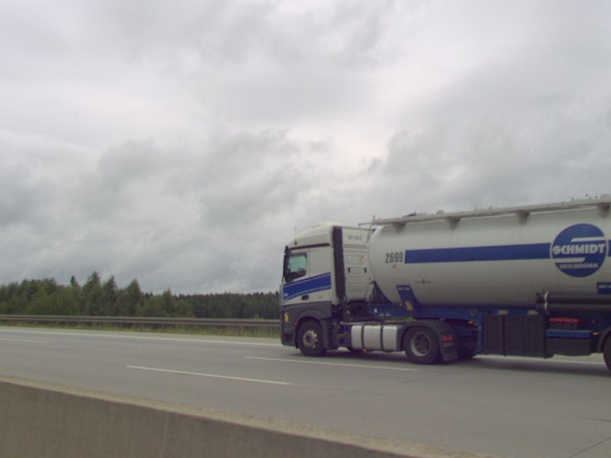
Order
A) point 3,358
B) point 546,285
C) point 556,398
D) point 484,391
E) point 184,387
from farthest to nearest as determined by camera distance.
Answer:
point 3,358, point 546,285, point 184,387, point 484,391, point 556,398

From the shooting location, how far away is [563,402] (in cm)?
1053

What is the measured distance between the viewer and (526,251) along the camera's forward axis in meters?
14.8

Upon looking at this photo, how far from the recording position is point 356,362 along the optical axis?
17.7 metres

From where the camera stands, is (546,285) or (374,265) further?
(374,265)

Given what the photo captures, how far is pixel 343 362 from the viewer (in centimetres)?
1800

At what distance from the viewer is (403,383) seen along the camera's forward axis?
43.6 feet

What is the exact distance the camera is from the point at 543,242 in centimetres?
1462

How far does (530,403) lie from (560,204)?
5.49 metres

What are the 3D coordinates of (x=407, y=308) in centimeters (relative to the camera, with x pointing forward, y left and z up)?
(1778, -275, -209)

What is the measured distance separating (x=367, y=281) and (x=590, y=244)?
19.7ft

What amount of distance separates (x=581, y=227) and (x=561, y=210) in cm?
82

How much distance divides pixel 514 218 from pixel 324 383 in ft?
19.2

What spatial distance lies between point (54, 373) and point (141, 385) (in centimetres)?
419

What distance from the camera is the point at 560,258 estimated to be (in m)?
14.3

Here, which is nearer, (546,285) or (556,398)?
(556,398)

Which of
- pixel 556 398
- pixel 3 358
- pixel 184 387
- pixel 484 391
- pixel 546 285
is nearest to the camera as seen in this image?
pixel 556 398

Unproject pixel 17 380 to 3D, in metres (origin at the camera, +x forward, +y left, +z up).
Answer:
(15.20, 6.49, -3.34)

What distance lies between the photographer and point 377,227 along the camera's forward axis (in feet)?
58.3

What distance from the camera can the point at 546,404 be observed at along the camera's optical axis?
33.8ft

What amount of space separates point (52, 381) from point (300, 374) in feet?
18.0

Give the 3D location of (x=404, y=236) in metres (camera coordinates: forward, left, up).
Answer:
(18.27, -2.73, -0.20)

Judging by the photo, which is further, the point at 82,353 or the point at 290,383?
the point at 82,353
